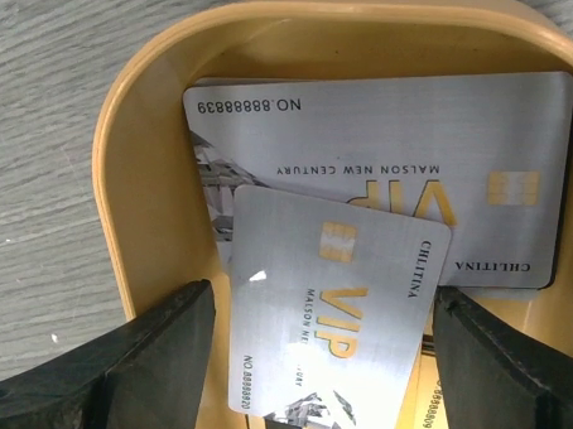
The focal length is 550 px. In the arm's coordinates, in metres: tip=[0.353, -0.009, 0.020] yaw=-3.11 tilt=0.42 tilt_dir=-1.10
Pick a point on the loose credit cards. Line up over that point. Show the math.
Loose credit cards: pixel (346, 255)
Spot straight below the gripper: (320, 297)
Gap right in the image ≈ 0.009 m
Gap up in the image ≈ 0.017 m
Image right, in the arm's axes = (cos(yaw), sin(yaw)) = (cos(-3.11), sin(-3.11)) = (-1.000, -0.032)
Image up, in the arm's axes = (-sin(yaw), cos(yaw)) = (0.032, -1.000)
Move = gap right × image right + gap up × image up = 0.009 × (-1.000, -0.032) + 0.017 × (0.032, -1.000) = (-0.008, -0.017) m
New position = tip + move = (0.353, -0.009) + (-0.008, -0.017) = (0.345, -0.026) m
Length of the move = √((-0.008)² + (-0.017)²) = 0.019 m
Lined up already (within 0.02 m)? 0.019 < 0.02, so yes
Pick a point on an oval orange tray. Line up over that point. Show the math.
Oval orange tray: pixel (119, 174)
Spot straight below the gripper: (320, 297)
Gap right in the image ≈ -0.034 m
Gap up in the image ≈ 0.045 m
Image right, in the arm's axes = (cos(yaw), sin(yaw)) = (cos(-3.11), sin(-3.11)) = (-1.000, -0.032)
Image up, in the arm's axes = (-sin(yaw), cos(yaw)) = (0.032, -1.000)
Move = gap right × image right + gap up × image up = -0.034 × (-1.000, -0.032) + 0.045 × (0.032, -1.000) = (0.035, -0.044) m
New position = tip + move = (0.353, -0.009) + (0.035, -0.044) = (0.388, -0.053) m
Length of the move = √(0.035² + (-0.044)²) = 0.056 m
Lined up already (within 0.02 m)? 0.056 ≥ 0.02, so no
